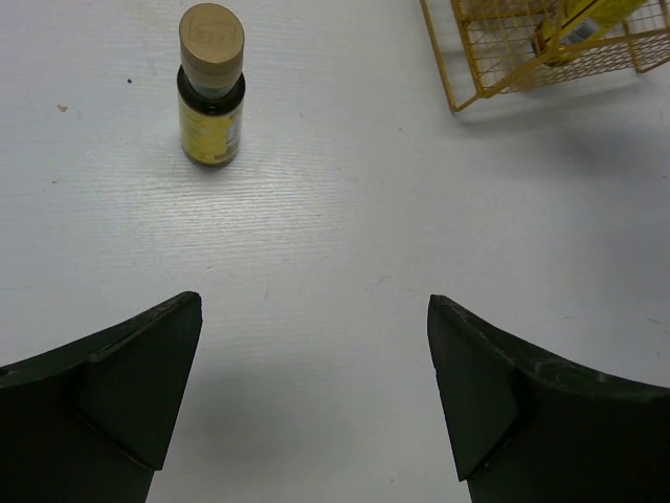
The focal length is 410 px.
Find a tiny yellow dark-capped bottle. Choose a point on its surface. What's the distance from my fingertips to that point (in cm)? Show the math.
Where the fingertips would meet: at (312, 301), depth ≈ 14.9 cm
Tiny yellow dark-capped bottle: at (210, 78), depth ≈ 18.9 cm
Ahead = object depth − fingertip depth = 18.9 − 14.9 = 4.0 cm
Right of the fingertips ≈ -4.8 cm
Down from the fingertips ≈ -9.9 cm
Distance = √(ahead² + right² + down²) = √(4.0² + (-4.8)² + (-9.9)²) = 11.7 cm
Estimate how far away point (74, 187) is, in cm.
29.3
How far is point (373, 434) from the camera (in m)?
0.344
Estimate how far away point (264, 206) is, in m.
0.330
